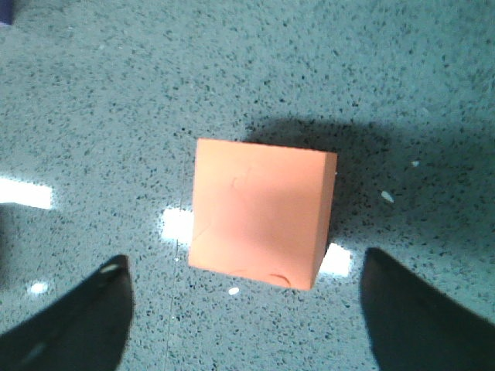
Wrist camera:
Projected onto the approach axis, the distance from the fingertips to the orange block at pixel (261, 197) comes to 54 millimetres.
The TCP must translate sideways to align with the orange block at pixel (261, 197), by 4 millimetres right.
